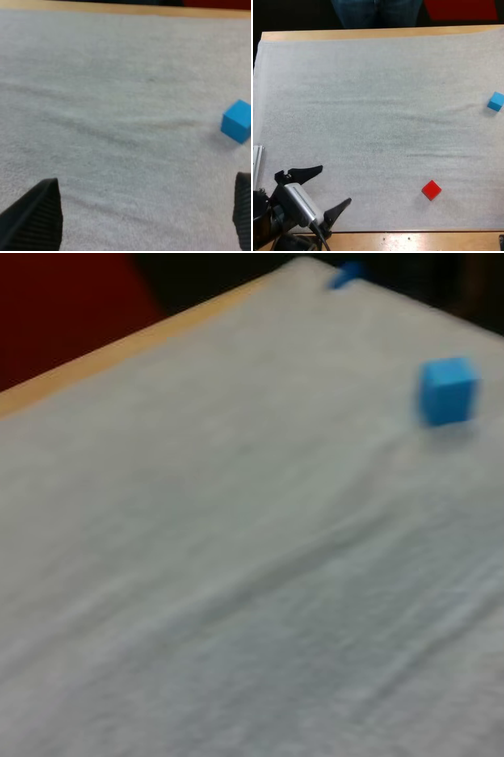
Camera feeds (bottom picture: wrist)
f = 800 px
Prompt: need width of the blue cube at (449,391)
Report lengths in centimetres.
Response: About 4.7 cm.

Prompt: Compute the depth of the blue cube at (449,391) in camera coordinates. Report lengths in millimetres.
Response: About 648 mm.

